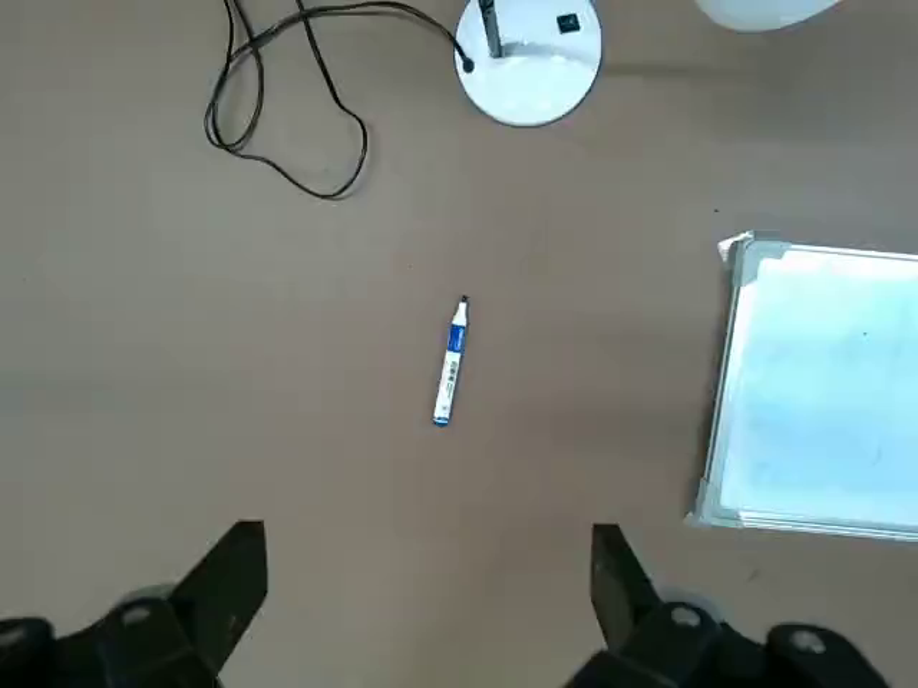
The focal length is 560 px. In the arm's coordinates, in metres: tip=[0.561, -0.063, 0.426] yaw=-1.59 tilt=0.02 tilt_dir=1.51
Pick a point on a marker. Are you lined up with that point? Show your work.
Marker: pixel (461, 321)
Spot straight below the gripper: (468, 349)
Offset right in the picture ≈ -0.007 m
Offset up in the picture ≈ 0.029 m
Picture right, in the arm's axes = (cos(yaw), sin(yaw)) = (cos(-1.59), sin(-1.59)) = (-0.019, -1.000)
Picture up, in the arm's axes = (-sin(yaw), cos(yaw)) = (1.000, -0.019)
Move = offset right · picture right + offset up · picture up = -0.007 · (-0.019, -1.000) + 0.029 · (1.000, -0.019) = (0.029, 0.006) m
New position = tip + move = (0.561, -0.063) + (0.029, 0.006) = (0.590, -0.057) m
Length of the move = √(0.029² + 0.006²) = 0.030 m
Lined up (within 0.02 m)? 0.030 ≥ 0.02, so no
